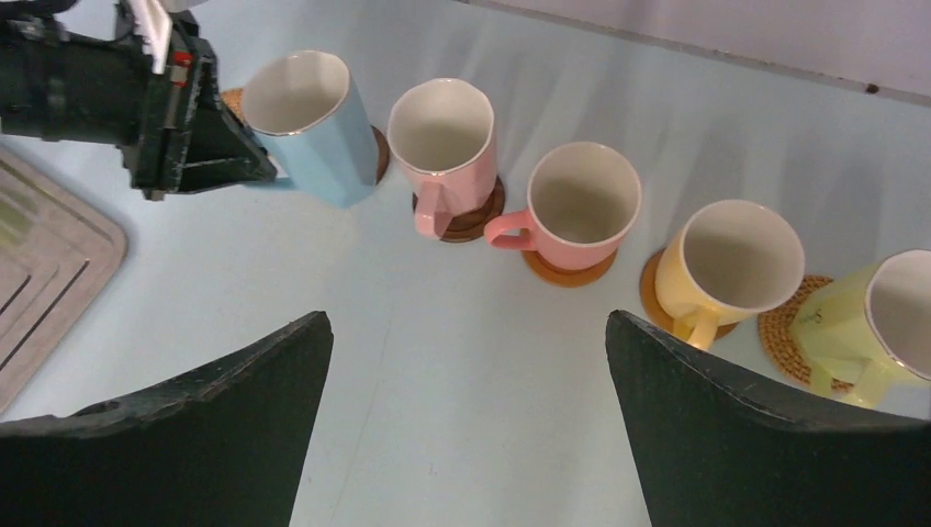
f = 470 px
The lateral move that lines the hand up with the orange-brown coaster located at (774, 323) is 0.260 metres to the right.
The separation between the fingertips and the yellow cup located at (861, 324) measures 0.285 metres.
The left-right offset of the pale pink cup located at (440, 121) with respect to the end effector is 0.024 metres to the left.
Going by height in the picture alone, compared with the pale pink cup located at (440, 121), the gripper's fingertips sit lower.
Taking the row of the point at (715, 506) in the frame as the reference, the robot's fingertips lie above it.
